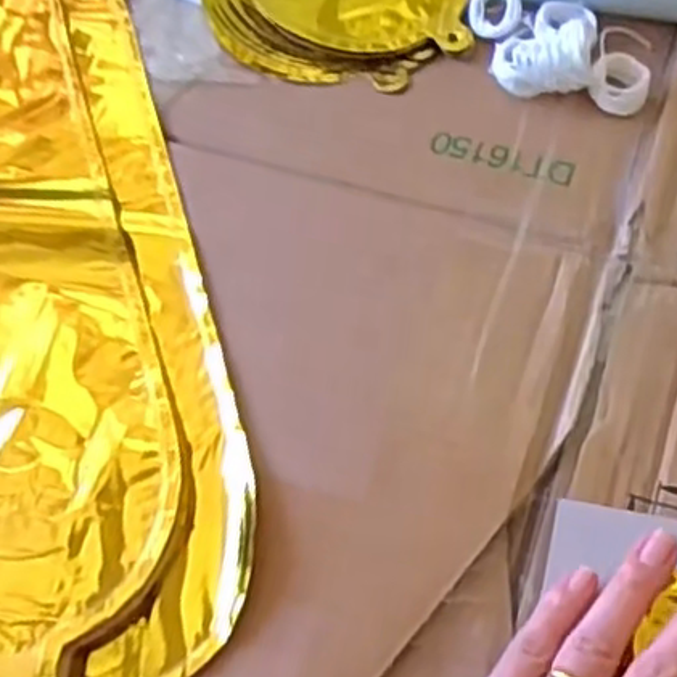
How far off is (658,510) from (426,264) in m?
0.14

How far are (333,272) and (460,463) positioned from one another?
98 millimetres

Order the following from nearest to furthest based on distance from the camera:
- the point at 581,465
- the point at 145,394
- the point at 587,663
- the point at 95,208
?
the point at 587,663
the point at 581,465
the point at 145,394
the point at 95,208

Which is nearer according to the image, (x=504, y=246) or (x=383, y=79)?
(x=504, y=246)

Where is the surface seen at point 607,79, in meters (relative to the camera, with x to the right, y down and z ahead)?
(0.120, -0.115, 0.427)

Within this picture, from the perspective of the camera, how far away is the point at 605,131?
0.42 meters

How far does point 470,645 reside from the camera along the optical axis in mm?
332

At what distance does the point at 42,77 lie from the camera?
491 mm

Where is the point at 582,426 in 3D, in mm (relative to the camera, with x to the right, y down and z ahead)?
(92, 33, 359)

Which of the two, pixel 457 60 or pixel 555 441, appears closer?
pixel 555 441

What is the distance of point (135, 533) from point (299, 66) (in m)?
0.23

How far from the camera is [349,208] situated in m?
0.42

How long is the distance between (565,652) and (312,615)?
90mm

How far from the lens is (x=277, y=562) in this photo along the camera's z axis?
35.1 cm

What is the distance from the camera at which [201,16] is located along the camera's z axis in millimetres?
491

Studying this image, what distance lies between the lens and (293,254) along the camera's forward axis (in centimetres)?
41.1

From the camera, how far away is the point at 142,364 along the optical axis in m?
0.40

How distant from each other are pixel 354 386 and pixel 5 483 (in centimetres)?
13.3

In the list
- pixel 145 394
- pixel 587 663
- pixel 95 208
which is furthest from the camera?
pixel 95 208

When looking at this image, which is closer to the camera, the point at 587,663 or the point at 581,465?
the point at 587,663

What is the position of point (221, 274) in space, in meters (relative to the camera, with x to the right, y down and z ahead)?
(-0.046, -0.026, 0.413)

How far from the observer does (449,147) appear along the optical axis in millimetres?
432

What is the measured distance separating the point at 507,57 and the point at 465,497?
0.20 meters
